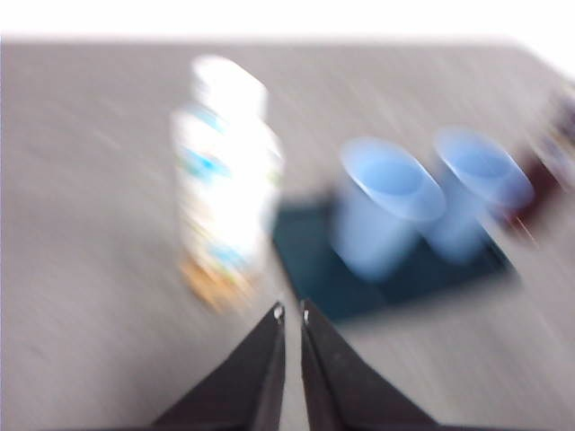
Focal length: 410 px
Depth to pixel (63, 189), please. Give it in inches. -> Roughly 17.8 in from the viewpoint.
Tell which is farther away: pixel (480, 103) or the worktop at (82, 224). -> My answer is pixel (480, 103).
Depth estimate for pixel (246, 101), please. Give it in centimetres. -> It's roughly 24.6 cm from the lens.
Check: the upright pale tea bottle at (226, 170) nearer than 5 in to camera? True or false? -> False.
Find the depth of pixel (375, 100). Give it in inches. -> It's 28.2 in away.
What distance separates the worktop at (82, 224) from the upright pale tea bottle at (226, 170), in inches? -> 9.7 in or so.
